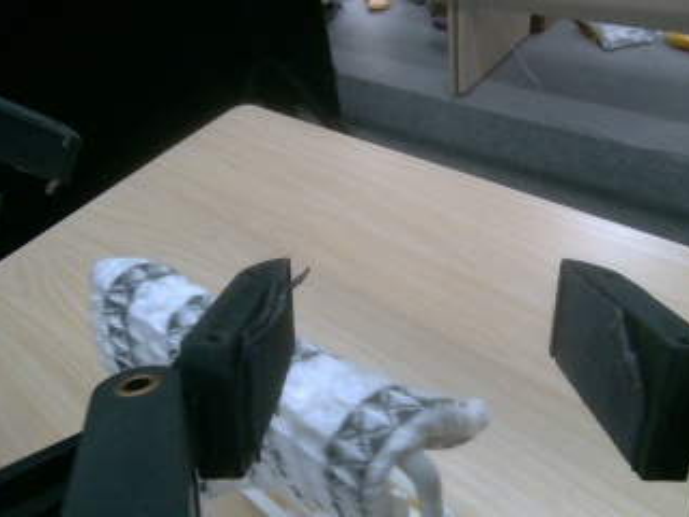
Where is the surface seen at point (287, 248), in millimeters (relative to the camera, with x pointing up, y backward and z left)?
(9, -458, 54)

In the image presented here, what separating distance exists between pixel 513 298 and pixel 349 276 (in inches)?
5.57

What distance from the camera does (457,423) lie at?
0.451 feet

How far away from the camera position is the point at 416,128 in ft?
5.403

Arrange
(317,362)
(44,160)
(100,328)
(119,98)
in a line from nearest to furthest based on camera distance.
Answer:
1. (317,362)
2. (100,328)
3. (44,160)
4. (119,98)

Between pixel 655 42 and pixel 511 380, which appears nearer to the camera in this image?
pixel 511 380

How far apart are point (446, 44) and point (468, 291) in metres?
1.924

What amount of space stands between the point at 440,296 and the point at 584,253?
0.131 metres

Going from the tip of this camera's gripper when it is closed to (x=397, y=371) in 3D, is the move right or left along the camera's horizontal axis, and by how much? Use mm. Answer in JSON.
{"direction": "right", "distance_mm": 22}

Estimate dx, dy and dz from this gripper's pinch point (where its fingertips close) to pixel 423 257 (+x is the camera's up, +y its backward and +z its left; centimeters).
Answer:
(0.7, -30.7, -5.4)

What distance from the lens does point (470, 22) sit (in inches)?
62.00

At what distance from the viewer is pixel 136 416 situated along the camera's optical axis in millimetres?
60

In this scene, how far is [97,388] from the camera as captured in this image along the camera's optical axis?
0.217 ft

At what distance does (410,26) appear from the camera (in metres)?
2.184

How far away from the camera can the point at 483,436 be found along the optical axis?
0.303 m

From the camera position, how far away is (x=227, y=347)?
0.068m

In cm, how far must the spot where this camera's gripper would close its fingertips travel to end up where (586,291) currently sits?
3.9

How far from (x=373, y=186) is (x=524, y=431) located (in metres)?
0.289

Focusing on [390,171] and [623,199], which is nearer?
[390,171]

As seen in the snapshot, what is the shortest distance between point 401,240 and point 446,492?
222mm

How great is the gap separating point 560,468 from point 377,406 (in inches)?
8.67

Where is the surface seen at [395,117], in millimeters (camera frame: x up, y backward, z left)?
(518, -1710, -189)

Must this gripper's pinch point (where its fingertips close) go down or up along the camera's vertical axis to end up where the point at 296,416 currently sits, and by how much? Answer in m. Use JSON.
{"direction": "down", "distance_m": 0.036}

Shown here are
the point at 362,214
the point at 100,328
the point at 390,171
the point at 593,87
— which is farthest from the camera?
the point at 593,87

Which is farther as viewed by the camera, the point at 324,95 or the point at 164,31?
the point at 324,95

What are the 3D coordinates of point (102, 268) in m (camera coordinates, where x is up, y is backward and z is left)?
(-0.004, -0.184, 0.091)

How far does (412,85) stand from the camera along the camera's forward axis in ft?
5.999
